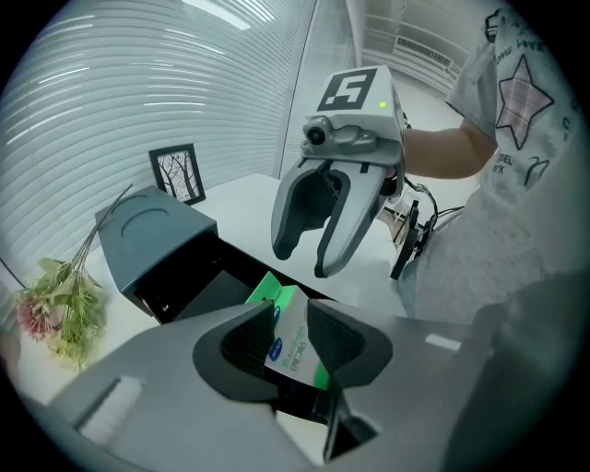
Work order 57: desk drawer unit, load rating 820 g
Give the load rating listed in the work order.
The listed load rating is 820 g.
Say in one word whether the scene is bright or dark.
Bright
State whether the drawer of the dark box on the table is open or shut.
Pulled open
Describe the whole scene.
A white table beside closed window blinds holds a dark grey box with a black drawer, a small framed picture of bare trees and some flowers. A green and white package is by the drawer, between the jaws of the gripper in the foreground. A person in a light patterned shirt holds a second grey gripper with a black and white marker on top.
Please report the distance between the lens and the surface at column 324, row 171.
5.3 in
